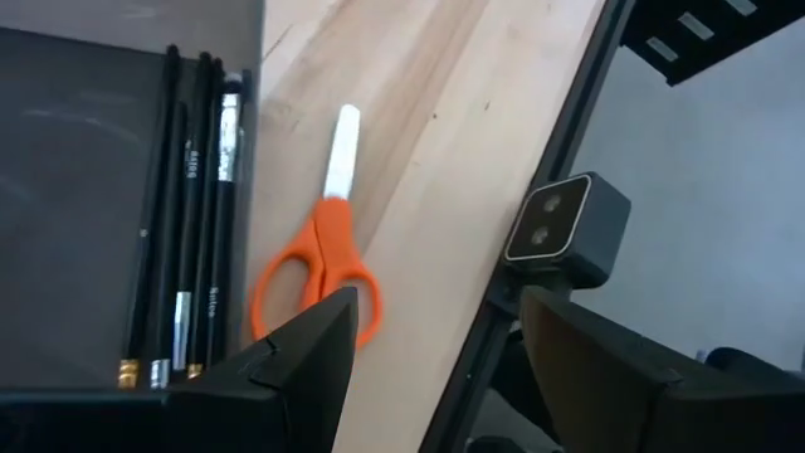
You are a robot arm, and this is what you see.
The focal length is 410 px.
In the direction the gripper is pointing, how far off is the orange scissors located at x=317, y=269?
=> 6.7 cm
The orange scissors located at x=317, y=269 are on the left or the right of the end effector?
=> left
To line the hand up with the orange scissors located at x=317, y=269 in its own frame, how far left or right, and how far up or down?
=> left 4.9 cm, down 2.3 cm
